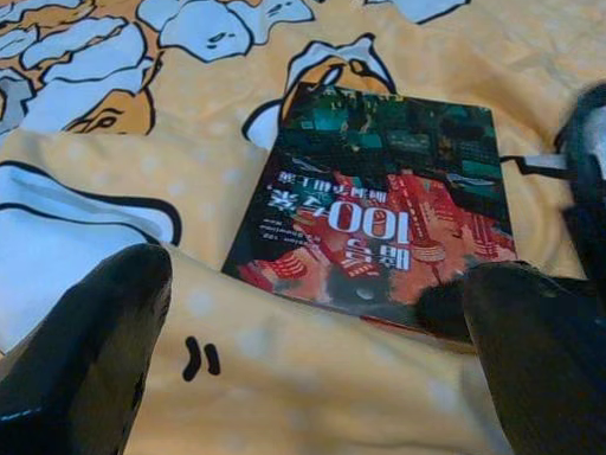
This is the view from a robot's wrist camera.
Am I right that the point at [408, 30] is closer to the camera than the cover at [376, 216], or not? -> no
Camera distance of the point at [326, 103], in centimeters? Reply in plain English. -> From the viewpoint of this photo, the point at [326, 103] is 33.3 centimeters away.
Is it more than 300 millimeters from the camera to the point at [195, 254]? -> no
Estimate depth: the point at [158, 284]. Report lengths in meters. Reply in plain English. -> The point at [158, 284] appears at a camera distance of 0.095 meters.
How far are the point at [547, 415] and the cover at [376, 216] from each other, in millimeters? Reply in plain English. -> Going straight from the point at [547, 415] to the cover at [376, 216] covers 187 millimeters.
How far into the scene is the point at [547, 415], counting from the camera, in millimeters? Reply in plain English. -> The z-distance from the camera to the point at [547, 415] is 72 millimeters.
